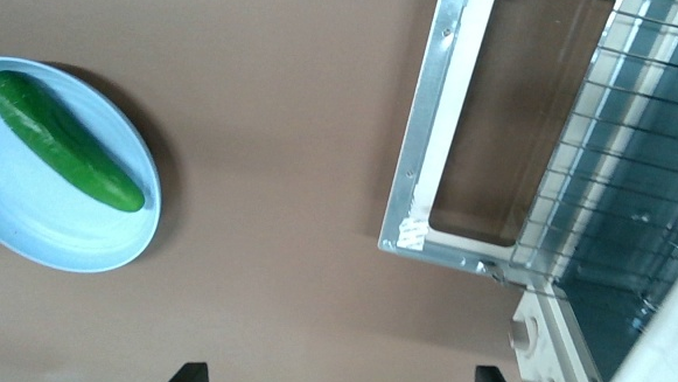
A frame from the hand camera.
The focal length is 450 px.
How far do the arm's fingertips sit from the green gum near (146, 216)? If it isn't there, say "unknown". unknown
Where in the image can you see a rack? If it isn't there, say "unknown". (636, 164)
